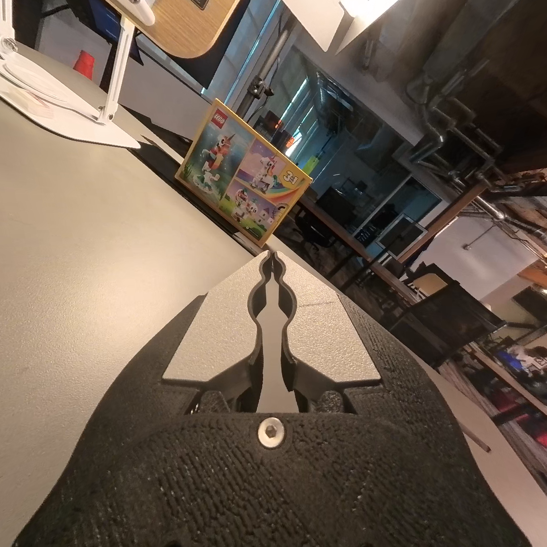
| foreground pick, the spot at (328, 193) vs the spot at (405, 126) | The spot at (328, 193). |
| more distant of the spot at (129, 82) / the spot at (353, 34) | The spot at (129, 82). |
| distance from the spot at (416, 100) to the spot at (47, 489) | 16.9 feet. |
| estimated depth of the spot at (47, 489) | 0.3 feet. |
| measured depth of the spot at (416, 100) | 12.0 feet. |
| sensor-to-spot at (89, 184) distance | 0.8 feet. |
